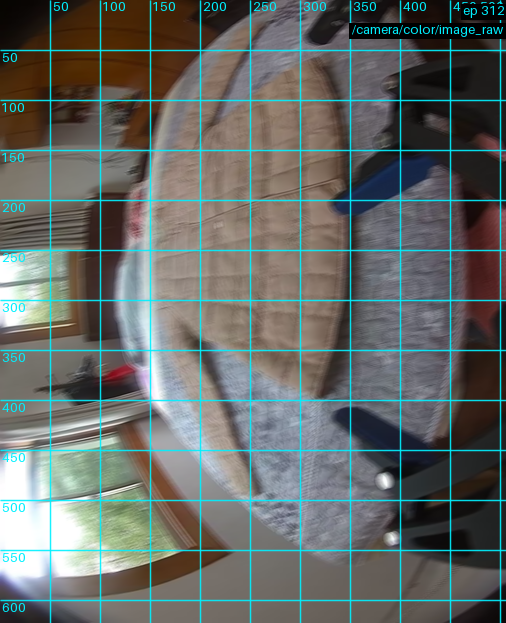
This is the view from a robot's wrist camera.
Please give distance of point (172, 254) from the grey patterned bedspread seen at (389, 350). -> 0.523 m
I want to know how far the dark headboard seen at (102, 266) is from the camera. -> 2.309 m
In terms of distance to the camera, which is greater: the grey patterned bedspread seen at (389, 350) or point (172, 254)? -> point (172, 254)
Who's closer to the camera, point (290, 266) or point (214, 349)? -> point (290, 266)
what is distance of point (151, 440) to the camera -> 1.548 m
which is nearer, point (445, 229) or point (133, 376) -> point (445, 229)
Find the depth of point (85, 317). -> 2.265 m
